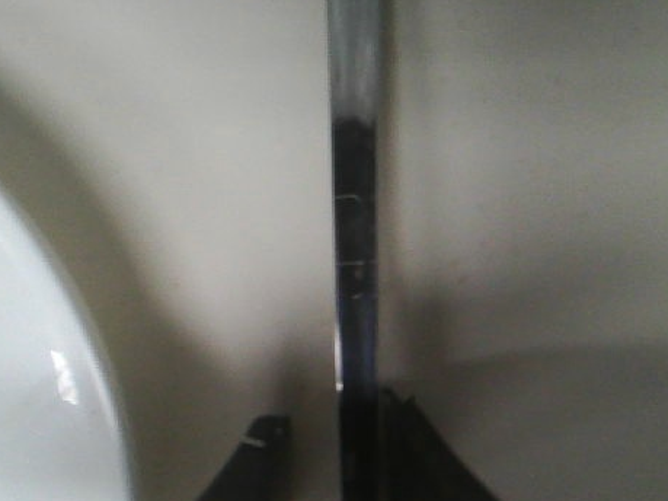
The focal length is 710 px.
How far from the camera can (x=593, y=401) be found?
0.121 metres

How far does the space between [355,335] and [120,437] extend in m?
0.042

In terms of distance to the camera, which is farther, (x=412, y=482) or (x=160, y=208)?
(x=160, y=208)

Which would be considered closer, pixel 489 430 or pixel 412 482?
pixel 412 482

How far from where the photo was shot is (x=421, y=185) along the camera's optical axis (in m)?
0.120

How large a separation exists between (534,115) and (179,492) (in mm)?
91

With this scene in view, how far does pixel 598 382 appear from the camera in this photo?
12.0 centimetres

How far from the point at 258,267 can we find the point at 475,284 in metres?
0.037

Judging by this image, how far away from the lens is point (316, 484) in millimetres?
127

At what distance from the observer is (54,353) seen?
118mm

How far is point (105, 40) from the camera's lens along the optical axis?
123 mm

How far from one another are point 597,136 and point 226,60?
0.062m

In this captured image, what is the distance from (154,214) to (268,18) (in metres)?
0.039

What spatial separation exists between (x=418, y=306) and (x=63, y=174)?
6.6 cm

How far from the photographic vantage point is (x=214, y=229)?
12.5cm

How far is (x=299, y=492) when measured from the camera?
0.127 m

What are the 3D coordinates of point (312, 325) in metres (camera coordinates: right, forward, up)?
(-0.004, 0.125, -0.013)

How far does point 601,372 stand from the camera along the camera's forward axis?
12.0 cm

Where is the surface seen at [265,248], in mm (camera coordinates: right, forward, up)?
(-12, 124, 0)

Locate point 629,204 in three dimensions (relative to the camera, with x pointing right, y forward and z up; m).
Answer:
(0.048, 0.117, 0.007)

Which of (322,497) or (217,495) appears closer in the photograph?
(217,495)
